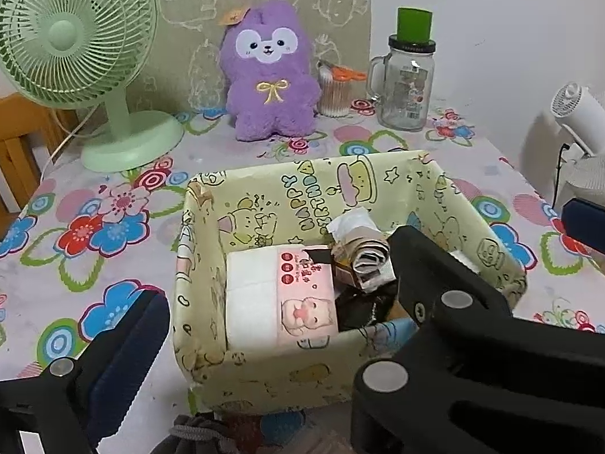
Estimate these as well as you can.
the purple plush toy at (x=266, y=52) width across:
122 millimeters
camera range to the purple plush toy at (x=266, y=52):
470 millimeters
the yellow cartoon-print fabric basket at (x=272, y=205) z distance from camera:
275 millimeters
